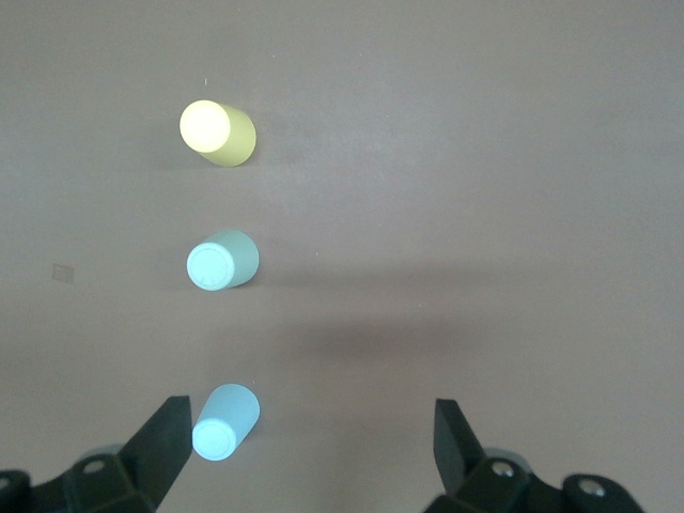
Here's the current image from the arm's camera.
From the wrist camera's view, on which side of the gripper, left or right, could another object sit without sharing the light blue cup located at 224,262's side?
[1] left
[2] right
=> 2
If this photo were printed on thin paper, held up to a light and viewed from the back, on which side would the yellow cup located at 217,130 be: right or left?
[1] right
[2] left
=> 1
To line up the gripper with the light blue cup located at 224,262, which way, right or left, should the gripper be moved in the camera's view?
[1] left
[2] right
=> 1
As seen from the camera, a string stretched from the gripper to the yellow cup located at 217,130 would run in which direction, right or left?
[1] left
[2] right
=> 1
